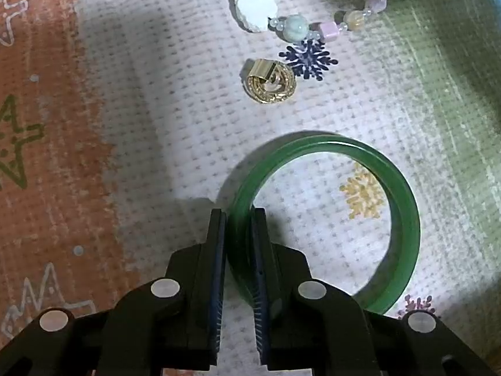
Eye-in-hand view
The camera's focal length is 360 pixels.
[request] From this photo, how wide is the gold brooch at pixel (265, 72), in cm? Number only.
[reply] 1.9
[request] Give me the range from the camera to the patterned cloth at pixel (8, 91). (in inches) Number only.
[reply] 5.0
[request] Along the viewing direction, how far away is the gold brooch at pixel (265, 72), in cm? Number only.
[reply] 14.0
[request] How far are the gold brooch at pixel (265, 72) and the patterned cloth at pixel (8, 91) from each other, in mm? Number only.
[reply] 109
